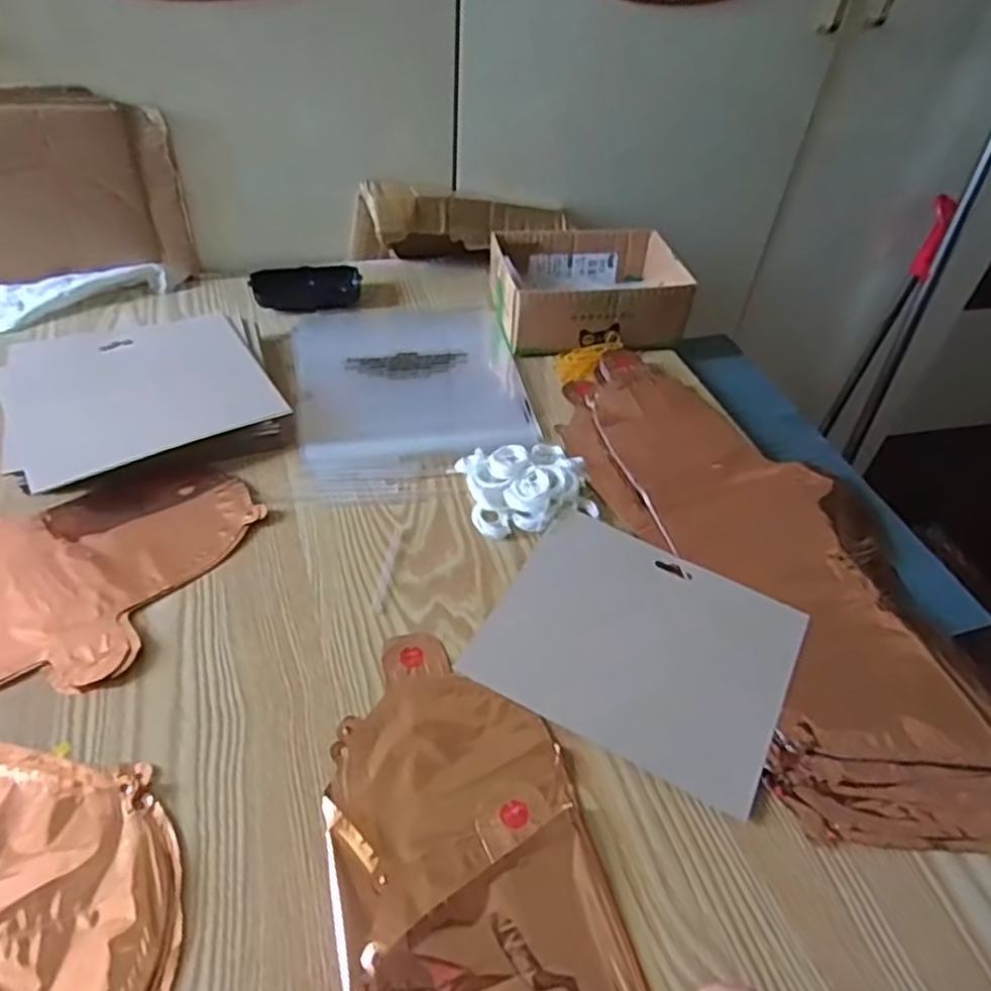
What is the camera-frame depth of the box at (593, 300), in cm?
73.2
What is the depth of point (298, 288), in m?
0.748
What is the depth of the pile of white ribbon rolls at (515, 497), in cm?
56.5
